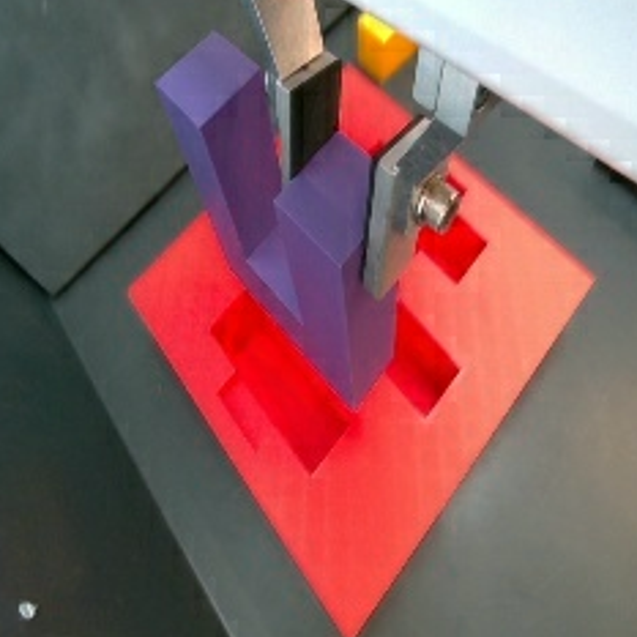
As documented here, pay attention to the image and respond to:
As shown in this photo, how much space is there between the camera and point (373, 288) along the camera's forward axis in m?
0.139

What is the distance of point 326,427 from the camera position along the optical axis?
0.310 metres

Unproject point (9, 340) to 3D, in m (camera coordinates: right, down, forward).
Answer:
(-0.220, 0.012, 0.301)

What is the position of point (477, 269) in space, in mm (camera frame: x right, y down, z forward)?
(107, -25, 289)

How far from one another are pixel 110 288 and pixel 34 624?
23.2 centimetres

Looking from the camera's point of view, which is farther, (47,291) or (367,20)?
(367,20)

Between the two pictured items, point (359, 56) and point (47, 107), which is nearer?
point (47, 107)

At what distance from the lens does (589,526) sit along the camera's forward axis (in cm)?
27.8

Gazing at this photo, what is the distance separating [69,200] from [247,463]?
9.86 inches

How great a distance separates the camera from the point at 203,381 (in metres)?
0.280

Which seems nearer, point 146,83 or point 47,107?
point 47,107

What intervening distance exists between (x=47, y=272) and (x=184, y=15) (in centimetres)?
21.2

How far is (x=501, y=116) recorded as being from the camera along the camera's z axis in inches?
15.75

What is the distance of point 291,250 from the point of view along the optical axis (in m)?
0.157

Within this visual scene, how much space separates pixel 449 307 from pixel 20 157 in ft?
1.154

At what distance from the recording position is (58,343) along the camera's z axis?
1.137 feet

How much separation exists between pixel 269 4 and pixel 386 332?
113mm

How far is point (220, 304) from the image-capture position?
299mm

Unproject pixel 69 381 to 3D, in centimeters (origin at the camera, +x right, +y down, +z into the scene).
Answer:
(-19.1, 3.6, 32.6)

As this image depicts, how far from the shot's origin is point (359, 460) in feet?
0.836

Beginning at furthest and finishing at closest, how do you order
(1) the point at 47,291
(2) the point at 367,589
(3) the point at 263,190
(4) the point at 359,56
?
(4) the point at 359,56 → (1) the point at 47,291 → (2) the point at 367,589 → (3) the point at 263,190

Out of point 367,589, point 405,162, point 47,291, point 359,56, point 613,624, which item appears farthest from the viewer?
point 359,56

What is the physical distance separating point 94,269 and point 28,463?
17.6 centimetres
